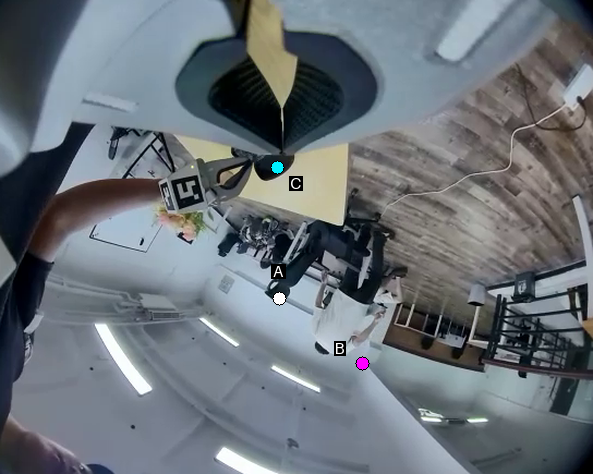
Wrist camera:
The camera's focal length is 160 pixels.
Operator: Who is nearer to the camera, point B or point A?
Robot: Point A.
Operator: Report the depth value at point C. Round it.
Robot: 39 centimetres.
